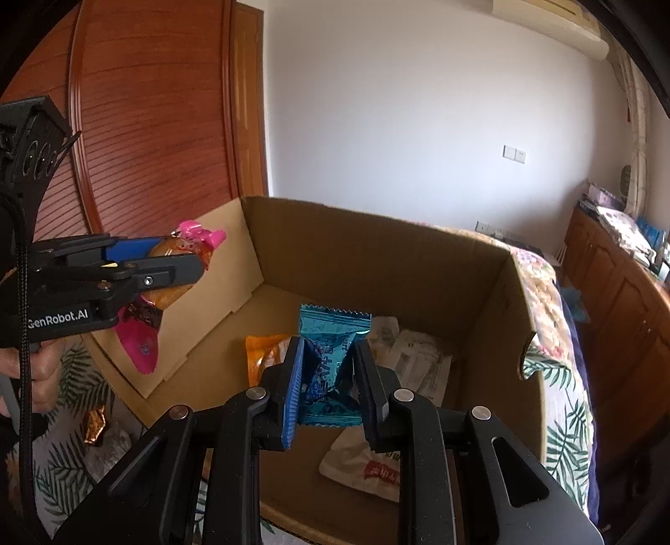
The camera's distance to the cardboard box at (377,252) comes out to 24.9 cm.
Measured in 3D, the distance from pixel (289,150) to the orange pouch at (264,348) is 207.1 cm.
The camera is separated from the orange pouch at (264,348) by 24.0 cm.
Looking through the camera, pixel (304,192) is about 212.2 cm away.
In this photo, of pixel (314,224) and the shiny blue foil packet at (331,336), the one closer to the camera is the shiny blue foil packet at (331,336).
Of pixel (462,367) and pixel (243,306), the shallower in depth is pixel (462,367).
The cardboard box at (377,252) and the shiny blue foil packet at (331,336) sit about 14.7 cm from each other.
